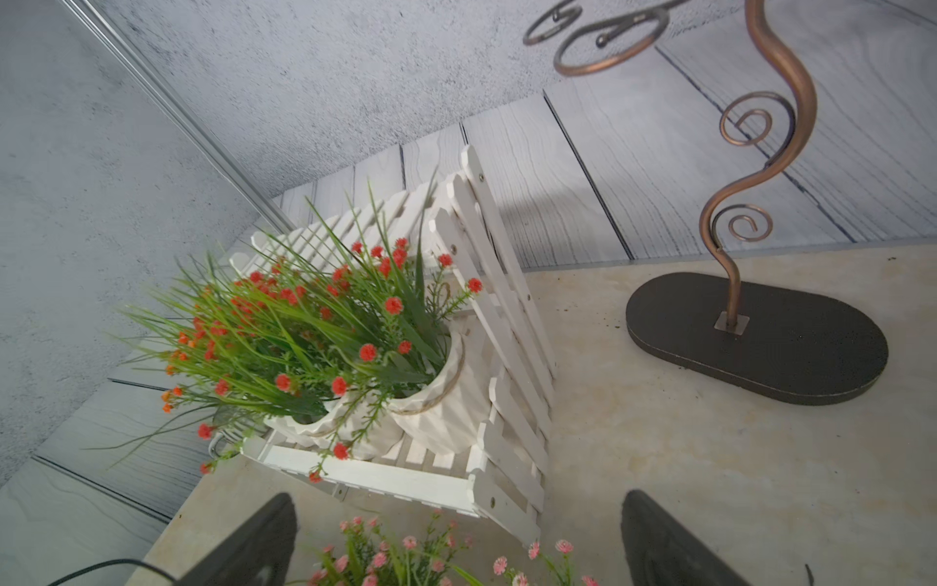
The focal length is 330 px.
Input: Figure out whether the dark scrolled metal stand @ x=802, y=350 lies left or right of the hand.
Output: right
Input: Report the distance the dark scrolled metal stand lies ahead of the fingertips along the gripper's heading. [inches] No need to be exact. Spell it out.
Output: eight inches
